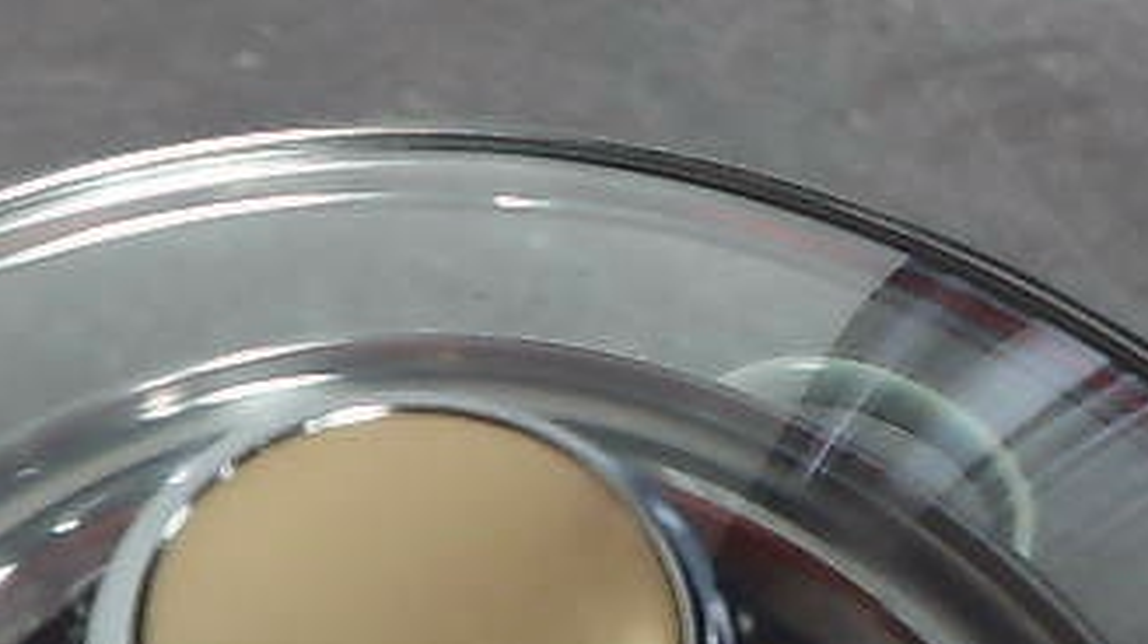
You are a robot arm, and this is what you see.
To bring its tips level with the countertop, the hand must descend 0.25 m.
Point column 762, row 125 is 0.00 m above the countertop.
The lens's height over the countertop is 0.36 m.
